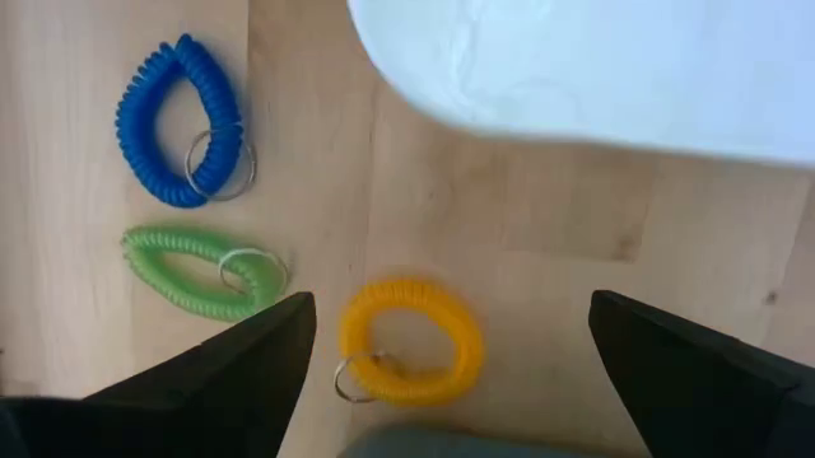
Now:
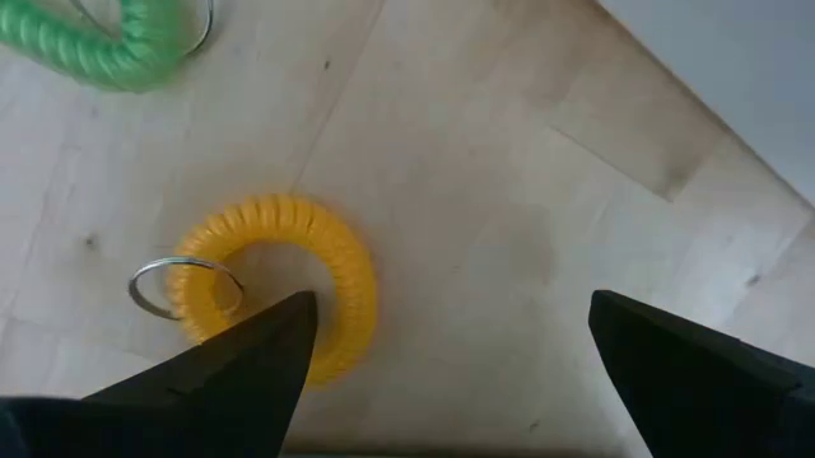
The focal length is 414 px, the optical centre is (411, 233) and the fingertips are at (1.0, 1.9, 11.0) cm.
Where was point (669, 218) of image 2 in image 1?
[638, 273]
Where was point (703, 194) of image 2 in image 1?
[661, 246]
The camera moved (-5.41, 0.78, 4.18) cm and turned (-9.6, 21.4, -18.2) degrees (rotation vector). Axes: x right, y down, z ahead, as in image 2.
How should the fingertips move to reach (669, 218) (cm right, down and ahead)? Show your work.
Same point in image 1: (638, 273)
Lens distortion: small
Without the rotation = (638, 273) rotated by (9.6, -21.4, 18.2) degrees = (455, 241)
Parallax in x = 455 - 669 = -214 px
Pixels from centre = 455 - 411 = 44 px
Depth = (focal length * move right - pixels from centre * move ahead) / parallax = (414 * (-5.41) - 44 * 4.18) / (-214) = (-2239.74 - 183.92) / (-214) = -2423.66 / (-214) = 11.3 cm
Right of the camera = (x - centre x) * depth / focal length = (669 - 411) * 11.3 / 414 = 7.0 cm
Down from the camera = (y - centre y) * depth / focal length = (218 - 233) * 11.3 / 414 = -0.4 cm
Offset = (right, down, depth) - fingertips = (7.0, -0.4, 11.3) - (1.0, 1.9, 11.0) = (6.0, -2.3, 0.3) cm
If I closed now, would that point be between the fingertips? no
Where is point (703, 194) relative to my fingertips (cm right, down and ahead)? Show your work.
Same point in image 1: (661, 246)
Lens distortion: small
Without the rotation = (661, 246) rotated by (9.6, -21.4, 18.2) degrees = (480, 224)
Parallax in x = 480 - 703 = -223 px
Pixels from centre = 480 - 411 = 69 px
Depth = (focal length * move right - pixels from centre * move ahead) / parallax = (414 * (-5.41) - 69 * 4.18) / (-223) = (-2239.74 - 288.42) / (-223) = -2528.16 / (-223) = 11.3 cm
Right of the camera = (x - centre x) * depth / focal length = (703 - 411) * 11.3 / 414 = 8.0 cm
Down from the camera = (y - centre y) * depth / focal length = (194 - 233) * 11.3 / 414 = -1.1 cm
Offset = (right, down, depth) - fingertips = (8.0, -1.1, 11.3) - (1.0, 1.9, 11.0) = (7.0, -3.0, 0.3) cm
If I closed now, would that point be between the fingertips? no
